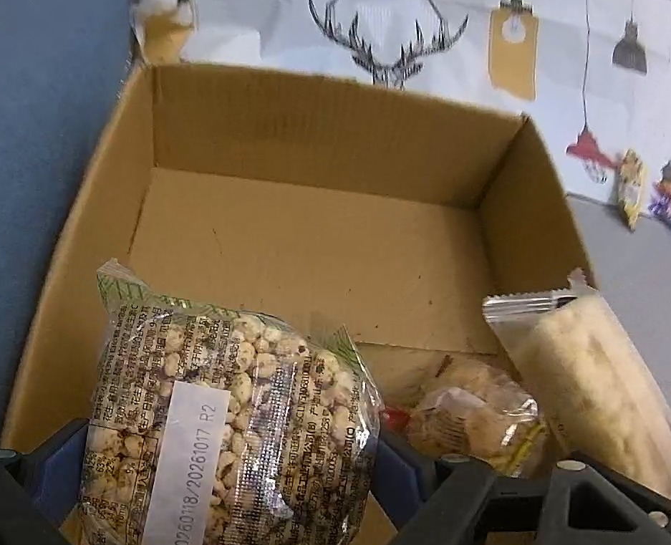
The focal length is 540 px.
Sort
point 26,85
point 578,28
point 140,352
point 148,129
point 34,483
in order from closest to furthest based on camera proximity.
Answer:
1. point 34,483
2. point 140,352
3. point 26,85
4. point 148,129
5. point 578,28

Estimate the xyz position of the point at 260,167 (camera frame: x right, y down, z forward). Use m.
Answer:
(-0.055, -0.080, 0.396)

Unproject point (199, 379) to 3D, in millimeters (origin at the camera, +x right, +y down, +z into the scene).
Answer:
(-31, 25, 119)

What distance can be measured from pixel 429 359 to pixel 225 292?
0.142m

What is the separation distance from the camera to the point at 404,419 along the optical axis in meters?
0.315

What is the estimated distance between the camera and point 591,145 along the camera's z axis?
1.868 feet

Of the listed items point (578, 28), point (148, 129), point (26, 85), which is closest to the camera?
point (26, 85)

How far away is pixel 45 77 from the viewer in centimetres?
29.0

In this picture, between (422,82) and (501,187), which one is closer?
(501,187)

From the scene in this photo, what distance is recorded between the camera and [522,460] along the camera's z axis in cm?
26.5

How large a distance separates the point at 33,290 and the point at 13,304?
0.055 ft

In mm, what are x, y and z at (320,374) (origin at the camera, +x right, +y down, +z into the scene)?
(-3, 25, 129)

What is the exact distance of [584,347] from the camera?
17.0 centimetres

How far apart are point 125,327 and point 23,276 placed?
143 mm

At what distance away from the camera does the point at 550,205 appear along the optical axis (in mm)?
330

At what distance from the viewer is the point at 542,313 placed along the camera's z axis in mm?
177

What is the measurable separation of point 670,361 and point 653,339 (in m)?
0.028

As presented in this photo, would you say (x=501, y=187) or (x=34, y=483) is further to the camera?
(x=501, y=187)

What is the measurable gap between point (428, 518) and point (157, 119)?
1.134 feet

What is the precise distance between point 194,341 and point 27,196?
0.608 feet

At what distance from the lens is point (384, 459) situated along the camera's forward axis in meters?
0.123

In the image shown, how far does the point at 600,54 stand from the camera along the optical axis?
0.563m

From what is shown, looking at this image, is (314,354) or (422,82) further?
(422,82)
